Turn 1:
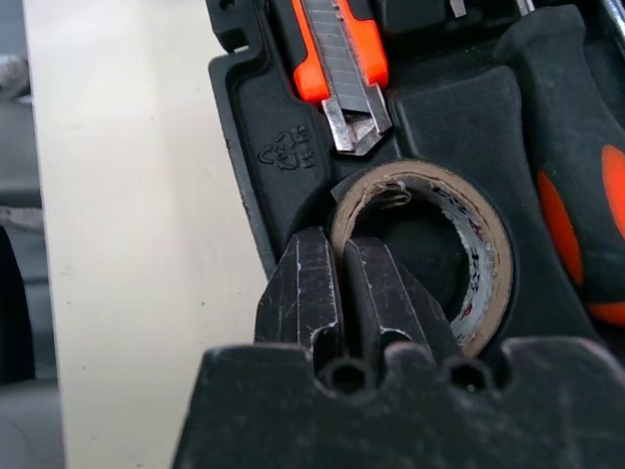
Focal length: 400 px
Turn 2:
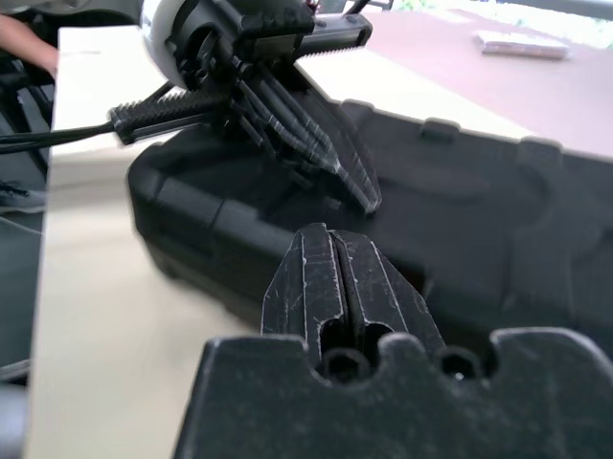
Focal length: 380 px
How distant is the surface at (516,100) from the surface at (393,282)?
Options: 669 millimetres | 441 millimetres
441 millimetres
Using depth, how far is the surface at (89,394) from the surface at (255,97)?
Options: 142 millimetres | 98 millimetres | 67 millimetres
142 millimetres
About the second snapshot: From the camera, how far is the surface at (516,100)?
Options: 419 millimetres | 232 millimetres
419 millimetres
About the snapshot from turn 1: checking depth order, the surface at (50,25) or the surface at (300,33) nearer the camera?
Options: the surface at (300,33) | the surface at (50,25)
the surface at (300,33)
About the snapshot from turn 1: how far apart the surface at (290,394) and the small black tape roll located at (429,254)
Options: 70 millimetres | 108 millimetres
70 millimetres
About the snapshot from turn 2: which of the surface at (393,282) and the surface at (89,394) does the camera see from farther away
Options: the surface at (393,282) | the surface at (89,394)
the surface at (89,394)
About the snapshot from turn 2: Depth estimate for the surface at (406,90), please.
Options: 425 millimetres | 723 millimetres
425 millimetres
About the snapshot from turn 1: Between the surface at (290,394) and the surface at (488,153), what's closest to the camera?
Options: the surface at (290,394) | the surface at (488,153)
the surface at (290,394)
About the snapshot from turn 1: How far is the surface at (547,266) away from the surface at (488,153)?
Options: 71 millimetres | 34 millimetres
34 millimetres
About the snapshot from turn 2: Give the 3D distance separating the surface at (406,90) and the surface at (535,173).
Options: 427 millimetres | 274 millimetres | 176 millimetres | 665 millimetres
274 millimetres
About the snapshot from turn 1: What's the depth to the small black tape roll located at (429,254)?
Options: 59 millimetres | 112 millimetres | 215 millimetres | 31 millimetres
112 millimetres
